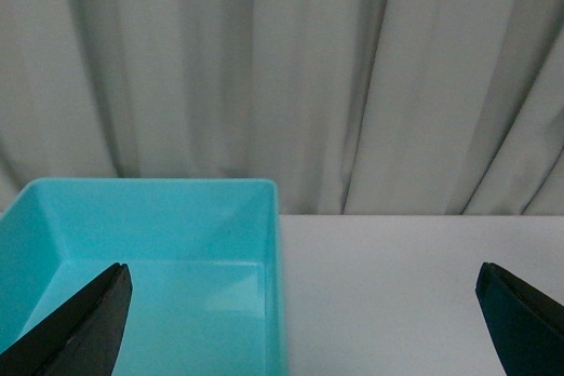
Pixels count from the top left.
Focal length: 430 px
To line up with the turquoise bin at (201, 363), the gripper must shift left.
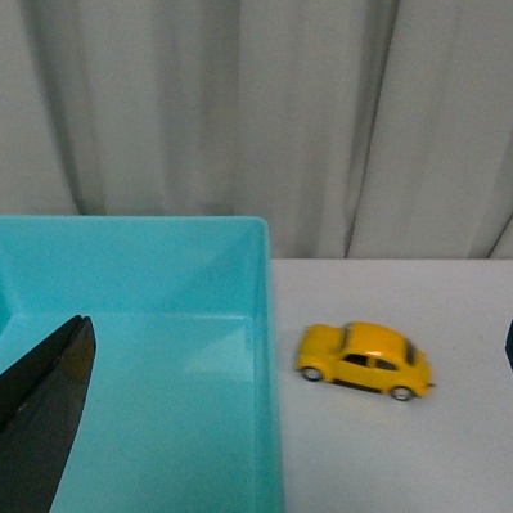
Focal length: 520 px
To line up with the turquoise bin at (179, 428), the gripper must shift left.
